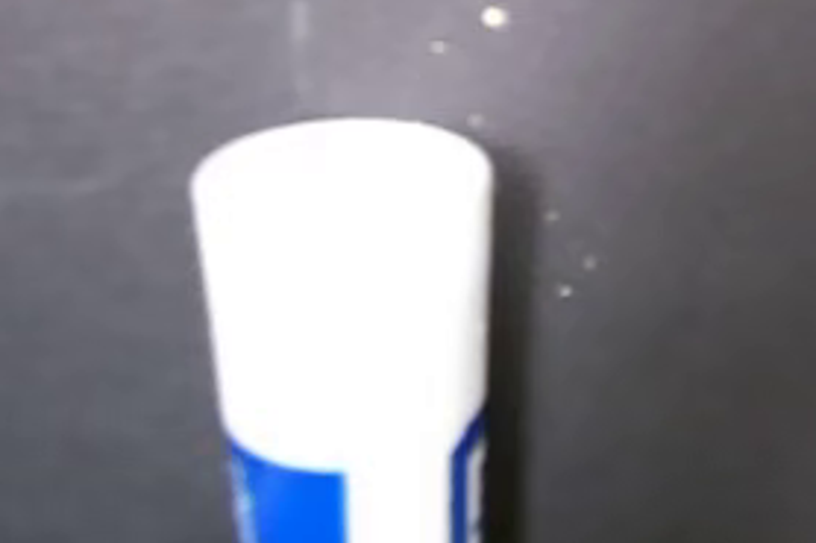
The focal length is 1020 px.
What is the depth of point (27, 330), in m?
0.082
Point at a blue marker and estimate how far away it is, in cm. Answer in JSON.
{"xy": [344, 465], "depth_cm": 6.4}
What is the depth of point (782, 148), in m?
0.072
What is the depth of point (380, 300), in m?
0.061
